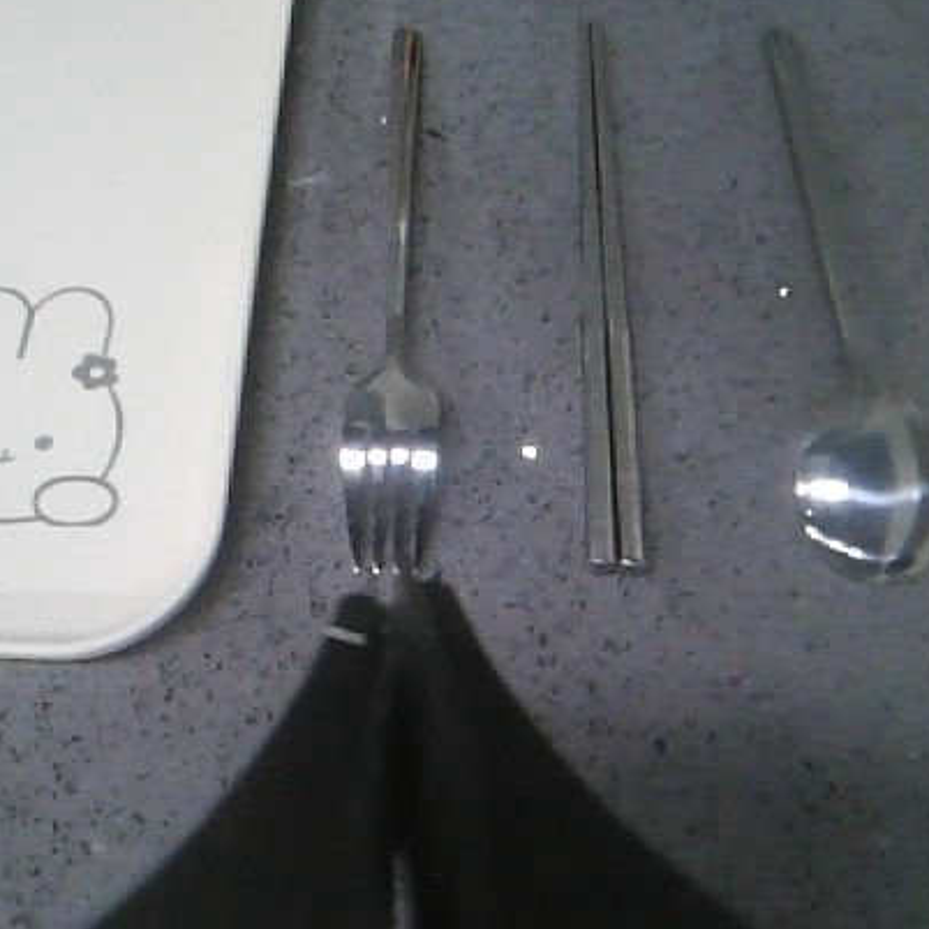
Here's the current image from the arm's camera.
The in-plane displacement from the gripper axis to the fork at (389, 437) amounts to 0.002 m left and 0.048 m down.
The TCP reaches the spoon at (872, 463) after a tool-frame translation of 0.119 m right, 0.052 m down and 0.162 m forward.
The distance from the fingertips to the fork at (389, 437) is 0.173 m.
